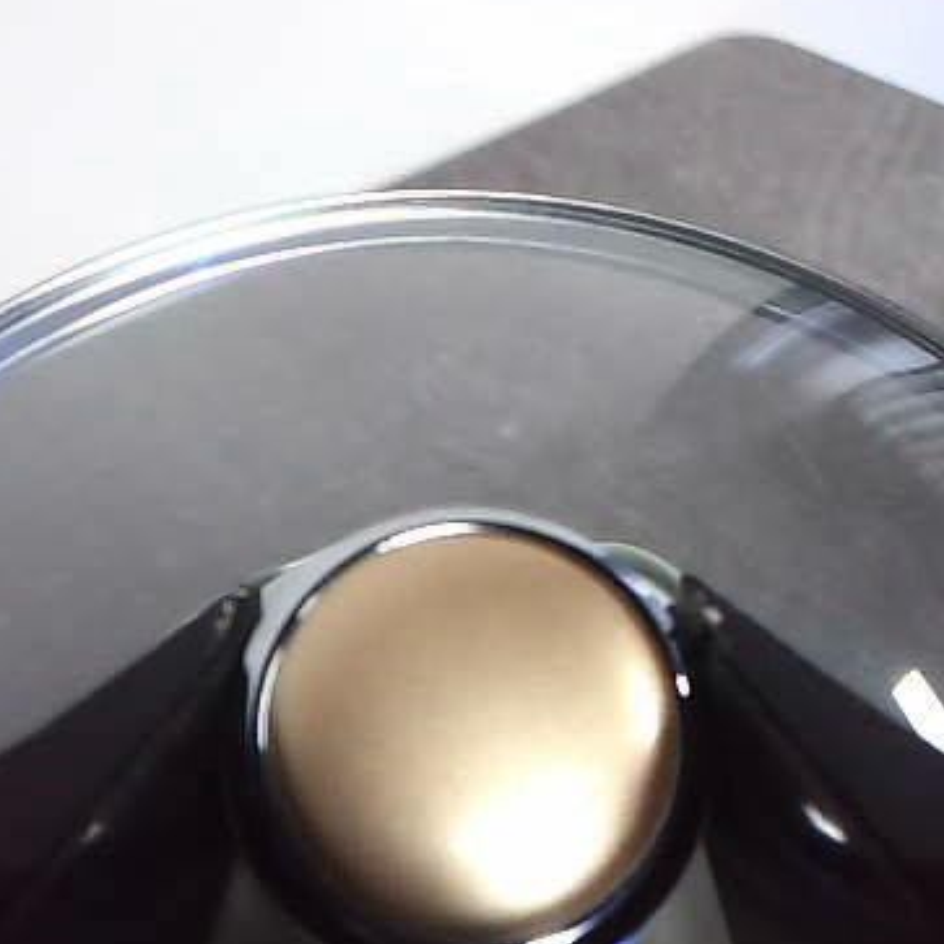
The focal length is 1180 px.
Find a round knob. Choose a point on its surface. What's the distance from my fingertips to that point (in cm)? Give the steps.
Where the fingertips would meet: at (466, 619), depth ≈ 13.3 cm
Round knob: at (474, 706), depth ≈ 10.1 cm
Ahead = object depth - fingertip depth = 10.1 - 13.3 = -3.2 cm
Right of the fingertips ≈ 0.1 cm
Down from the fingertips ≈ 0.1 cm
Total distance = sqrt(ahead^2 + right^2 + down^2) = sqrt((-3.2)^2 + 0.1^2 + 0.1^2) = 3.2 cm
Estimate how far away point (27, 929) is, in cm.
7.3
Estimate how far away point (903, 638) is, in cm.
17.4
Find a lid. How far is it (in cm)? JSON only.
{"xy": [224, 399], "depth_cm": 19.3}
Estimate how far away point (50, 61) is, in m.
0.719
